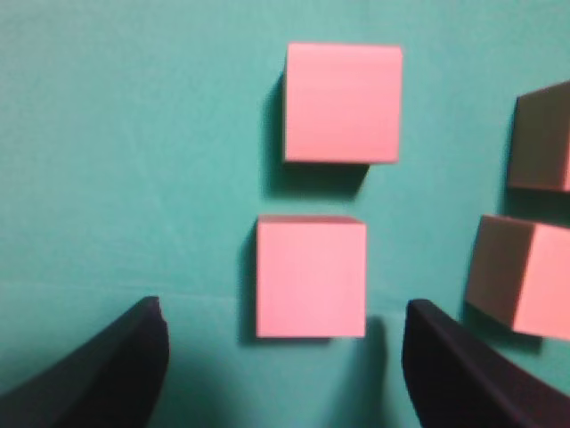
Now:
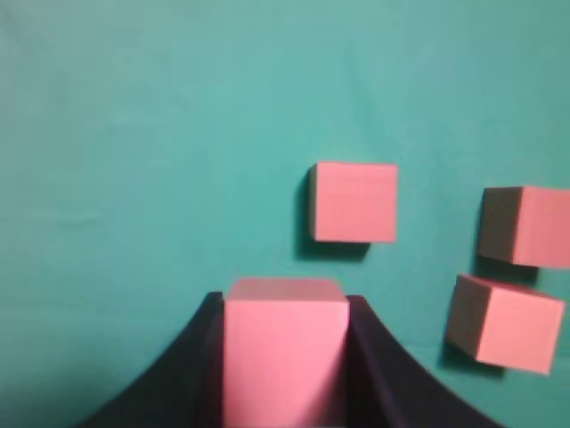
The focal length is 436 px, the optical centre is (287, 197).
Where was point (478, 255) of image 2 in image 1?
[509, 188]
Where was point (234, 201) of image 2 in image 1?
[178, 118]
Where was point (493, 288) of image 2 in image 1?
[537, 226]
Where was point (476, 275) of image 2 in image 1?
[506, 215]
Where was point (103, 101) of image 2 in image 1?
out of view
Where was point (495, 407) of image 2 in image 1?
hidden
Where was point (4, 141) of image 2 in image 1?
out of view
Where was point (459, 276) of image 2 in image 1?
[483, 218]
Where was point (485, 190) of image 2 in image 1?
[518, 99]
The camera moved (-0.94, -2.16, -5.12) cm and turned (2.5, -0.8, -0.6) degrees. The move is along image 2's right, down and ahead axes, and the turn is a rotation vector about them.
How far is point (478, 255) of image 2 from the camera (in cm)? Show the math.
Same point in image 1: (509, 188)
Lens distortion: small
Without the rotation = (509, 188) rotated by (-2.5, 0.8, 0.6) degrees = (517, 209)
Parallax in y = 209 - 255 = -46 px
Pixels from centre = 209 - 197 = 12 px
Depth = (focal length × move down - pixels from centre × move ahead) / parallax = (436 × (-2.16) - 12 × (-5.12)) / (-46) = (-941.76 - (-61.44)) / (-46) = -880.32 / (-46) = 19.1 cm
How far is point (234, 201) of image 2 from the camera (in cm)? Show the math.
Same point in image 1: (178, 118)
Lens distortion: small
Without the rotation = (178, 118) rotated by (-2.5, 0.8, 0.6) degrees = (186, 137)
Parallax in y = 137 - 201 = -64 px
Pixels from centre = 137 - 197 = -60 px
Depth = (focal length × move down - pixels from centre × move ahead) / parallax = (436 × (-2.16) - (-60) × (-5.12)) / (-64) = (-941.76 - 307.2) / (-64) = -1248.96 / (-64) = 19.5 cm
